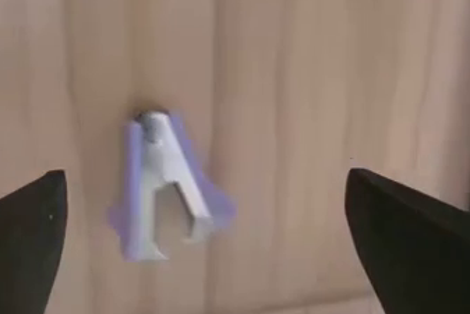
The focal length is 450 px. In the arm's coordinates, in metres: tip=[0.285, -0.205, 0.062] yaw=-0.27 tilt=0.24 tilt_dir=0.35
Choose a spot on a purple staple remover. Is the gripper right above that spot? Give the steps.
Purple staple remover: pixel (163, 163)
Going straight down, the gripper lands at: (163, 124)
Gap right in the image ≈ 0.000 m
Gap up in the image ≈ -0.015 m
Image right, in the arm's axes = (cos(yaw), sin(yaw)) = (cos(-0.27), sin(-0.27)) = (0.964, -0.267)
Image up, in the arm's axes = (-sin(yaw), cos(yaw)) = (0.267, 0.964)
Move = gap right · image right + gap up · image up = 0.000 · (0.964, -0.267) + (-0.015) · (0.267, 0.964) = (-0.004, -0.014) m
Target = tip + move = (0.285, -0.205) + (-0.004, -0.014) = (0.281, -0.219) m
Length of the move = √((-0.004)² + (-0.014)²) = 0.015 m
Lined up (within 0.02 m)? 0.015 < 0.02, so yes
